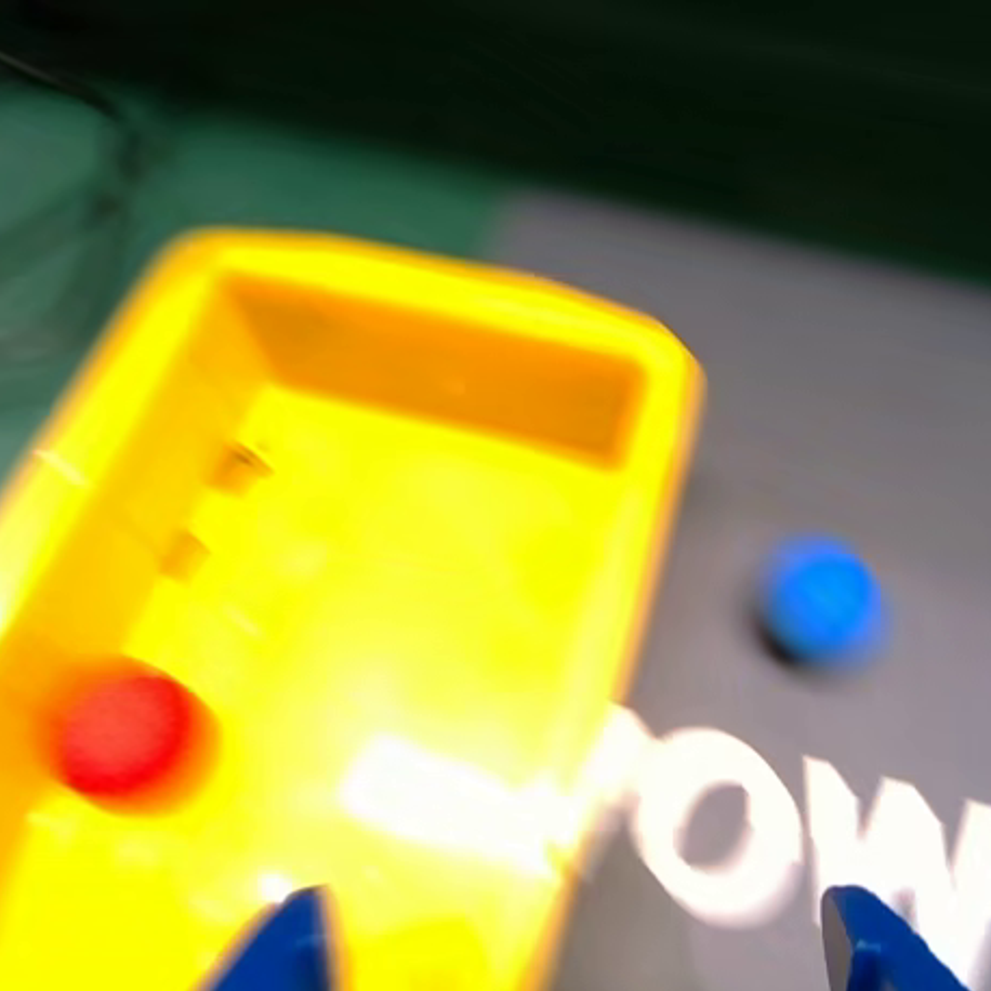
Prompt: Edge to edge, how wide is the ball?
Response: 0.032 m

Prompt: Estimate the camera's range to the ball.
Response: 0.185 m

